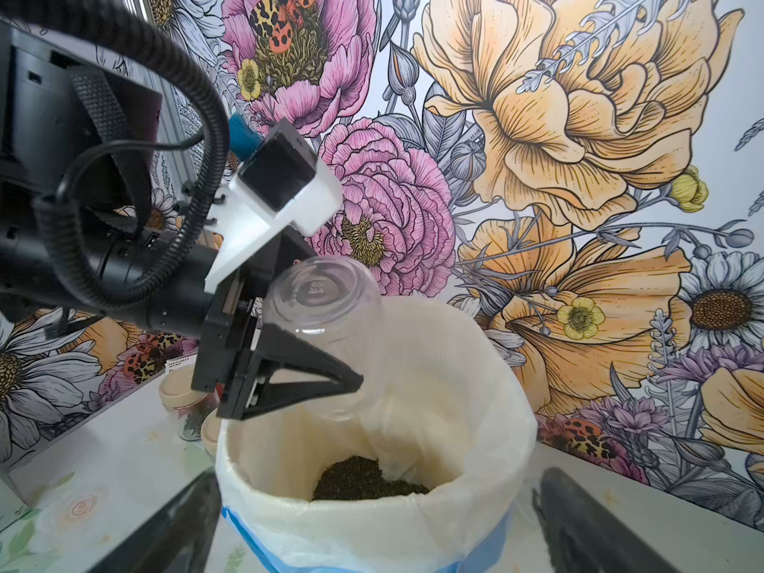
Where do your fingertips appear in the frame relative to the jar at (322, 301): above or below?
below

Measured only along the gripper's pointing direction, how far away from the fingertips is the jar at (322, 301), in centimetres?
14.0

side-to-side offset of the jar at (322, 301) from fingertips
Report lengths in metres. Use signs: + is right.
-0.042

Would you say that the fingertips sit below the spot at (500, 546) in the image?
no

